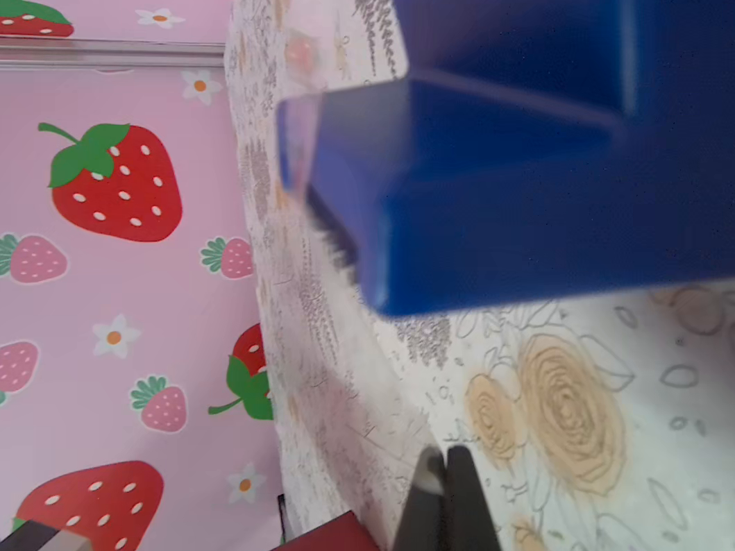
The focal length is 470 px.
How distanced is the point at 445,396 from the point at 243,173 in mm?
612

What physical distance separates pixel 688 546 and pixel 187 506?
89.4cm

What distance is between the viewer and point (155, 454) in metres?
0.848

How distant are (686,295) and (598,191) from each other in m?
0.056

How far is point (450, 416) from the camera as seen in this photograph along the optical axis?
0.192 m

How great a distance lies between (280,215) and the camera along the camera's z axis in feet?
1.622

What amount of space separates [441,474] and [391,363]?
6.28 inches

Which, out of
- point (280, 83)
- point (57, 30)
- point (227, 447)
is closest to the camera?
point (280, 83)

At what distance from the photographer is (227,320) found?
868 millimetres

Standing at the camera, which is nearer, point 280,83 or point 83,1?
point 280,83

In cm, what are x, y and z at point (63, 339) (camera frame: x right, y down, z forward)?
(-43.8, 8.0, 79.9)

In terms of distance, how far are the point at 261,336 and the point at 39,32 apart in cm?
53.6

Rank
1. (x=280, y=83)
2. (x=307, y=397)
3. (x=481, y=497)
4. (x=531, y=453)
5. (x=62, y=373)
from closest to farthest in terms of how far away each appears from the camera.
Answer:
(x=481, y=497) < (x=531, y=453) < (x=280, y=83) < (x=307, y=397) < (x=62, y=373)

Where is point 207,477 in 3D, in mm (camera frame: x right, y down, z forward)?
(-249, 301, 874)

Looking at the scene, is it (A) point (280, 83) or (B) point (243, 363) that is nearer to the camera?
(A) point (280, 83)

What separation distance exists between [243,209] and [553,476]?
792mm

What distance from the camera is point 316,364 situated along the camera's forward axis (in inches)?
17.11

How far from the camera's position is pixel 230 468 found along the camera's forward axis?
0.885 metres

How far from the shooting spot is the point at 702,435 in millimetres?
84

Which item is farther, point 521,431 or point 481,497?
point 521,431

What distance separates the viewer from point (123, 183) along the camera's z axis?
808 millimetres

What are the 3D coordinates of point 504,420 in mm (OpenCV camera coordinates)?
(45, 43, 153)

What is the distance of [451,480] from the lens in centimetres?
8.5
